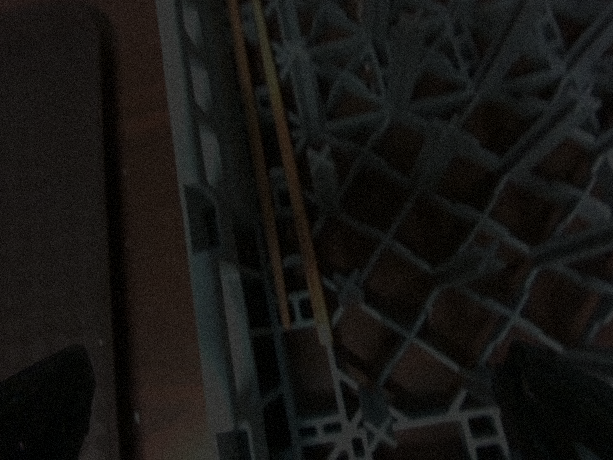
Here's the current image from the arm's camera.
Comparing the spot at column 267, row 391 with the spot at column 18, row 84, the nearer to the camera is the spot at column 267, row 391.
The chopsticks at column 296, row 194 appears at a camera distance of 24 cm.
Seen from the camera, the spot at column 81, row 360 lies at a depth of 9 cm.
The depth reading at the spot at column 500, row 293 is 24 cm.
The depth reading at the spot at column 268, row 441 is 23 cm.
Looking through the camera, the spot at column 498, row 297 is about 24 cm away.
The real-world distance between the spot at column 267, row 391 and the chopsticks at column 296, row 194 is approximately 11 cm.
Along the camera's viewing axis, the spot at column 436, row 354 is 23 cm out.
